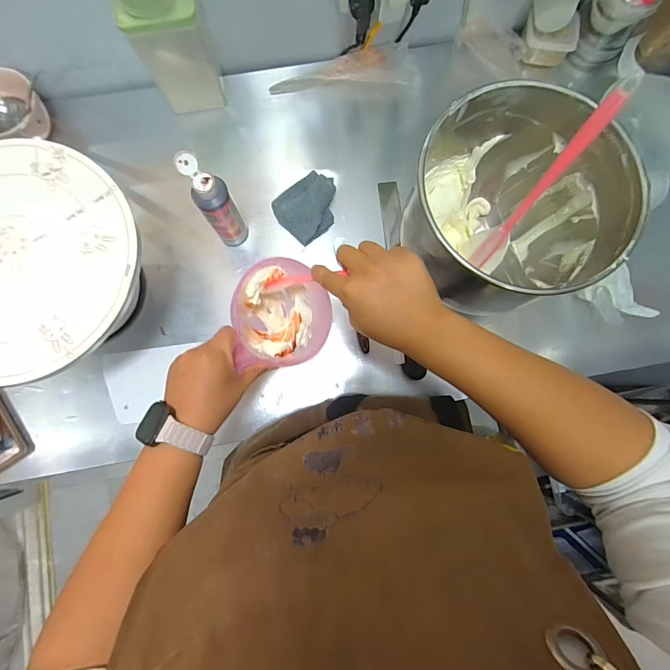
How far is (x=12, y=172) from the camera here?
17.09 inches

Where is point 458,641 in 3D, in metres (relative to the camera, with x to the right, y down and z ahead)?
(0.050, 0.124, 0.148)

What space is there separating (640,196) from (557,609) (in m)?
0.395

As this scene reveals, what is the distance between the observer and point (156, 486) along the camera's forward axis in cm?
32.8

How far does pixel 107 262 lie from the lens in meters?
0.419

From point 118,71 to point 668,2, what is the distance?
90.3 centimetres

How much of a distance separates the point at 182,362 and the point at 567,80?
866mm

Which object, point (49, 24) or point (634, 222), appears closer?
point (634, 222)

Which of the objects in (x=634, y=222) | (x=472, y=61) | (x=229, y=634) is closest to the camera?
(x=229, y=634)

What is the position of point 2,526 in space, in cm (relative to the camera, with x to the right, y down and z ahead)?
(-110.3, 63.4, 120.8)

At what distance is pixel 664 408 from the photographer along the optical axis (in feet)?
2.551

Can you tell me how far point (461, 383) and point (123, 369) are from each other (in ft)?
1.592

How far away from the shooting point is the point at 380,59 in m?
0.610

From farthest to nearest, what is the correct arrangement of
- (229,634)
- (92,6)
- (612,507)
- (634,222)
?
1. (92,6)
2. (634,222)
3. (612,507)
4. (229,634)

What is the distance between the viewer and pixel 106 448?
1.740 feet

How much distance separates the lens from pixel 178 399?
1.181ft

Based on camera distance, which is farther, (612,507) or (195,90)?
(195,90)

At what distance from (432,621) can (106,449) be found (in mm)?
532

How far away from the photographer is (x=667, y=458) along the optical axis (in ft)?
0.845

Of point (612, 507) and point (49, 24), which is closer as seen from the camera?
point (612, 507)

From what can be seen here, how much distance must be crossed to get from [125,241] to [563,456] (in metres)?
0.486

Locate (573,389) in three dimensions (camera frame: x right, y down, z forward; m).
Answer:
(0.192, 0.044, 0.293)

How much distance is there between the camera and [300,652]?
0.507ft
